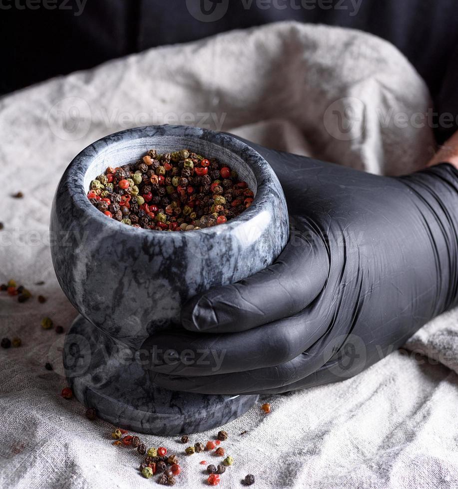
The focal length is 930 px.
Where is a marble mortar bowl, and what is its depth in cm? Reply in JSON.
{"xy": [158, 259], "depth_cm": 39.8}
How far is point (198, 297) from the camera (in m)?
0.40
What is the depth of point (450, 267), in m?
0.52
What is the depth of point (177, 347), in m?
0.41
